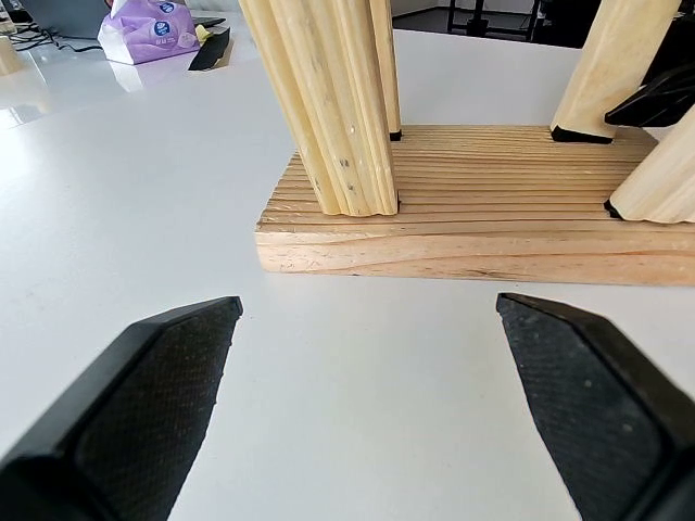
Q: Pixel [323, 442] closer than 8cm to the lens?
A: no
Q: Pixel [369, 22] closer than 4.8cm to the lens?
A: no
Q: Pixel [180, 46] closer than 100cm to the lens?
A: yes
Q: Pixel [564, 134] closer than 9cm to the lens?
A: no
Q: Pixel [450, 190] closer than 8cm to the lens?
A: no
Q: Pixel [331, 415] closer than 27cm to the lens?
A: yes
